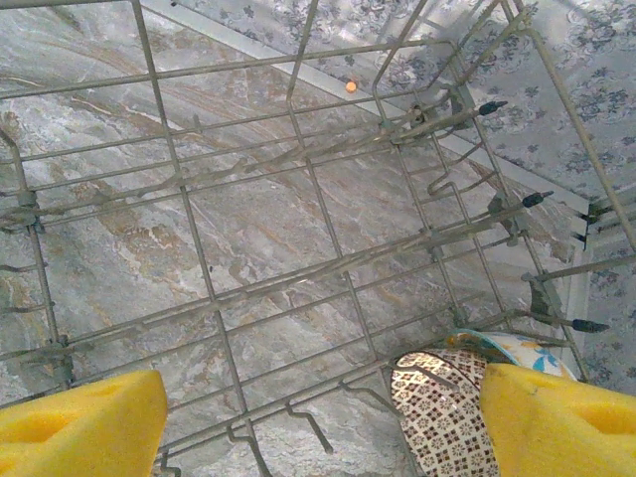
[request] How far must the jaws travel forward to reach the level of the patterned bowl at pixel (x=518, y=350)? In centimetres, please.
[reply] About 12 centimetres along the axis.
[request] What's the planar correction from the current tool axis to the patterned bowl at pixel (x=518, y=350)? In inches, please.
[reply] Move the gripper 5 inches to the right and 4 inches down.
